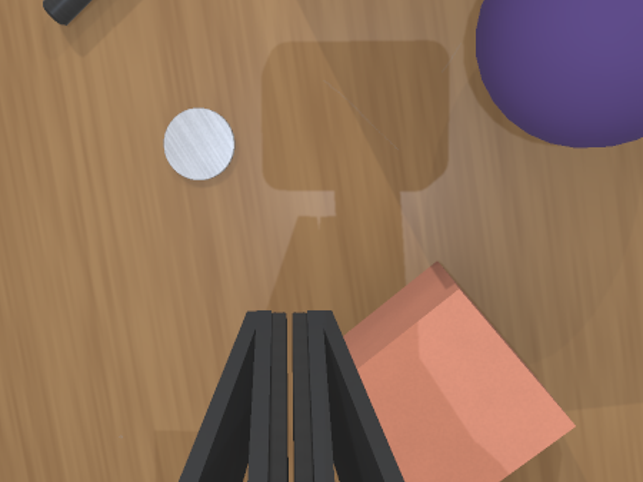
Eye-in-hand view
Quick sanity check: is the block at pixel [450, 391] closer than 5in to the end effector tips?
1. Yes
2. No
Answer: 1
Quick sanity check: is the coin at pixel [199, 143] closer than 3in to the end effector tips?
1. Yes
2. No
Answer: 2
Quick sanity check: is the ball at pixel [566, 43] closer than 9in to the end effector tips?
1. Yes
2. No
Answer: 1
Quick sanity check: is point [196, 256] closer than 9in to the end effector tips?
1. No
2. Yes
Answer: 2
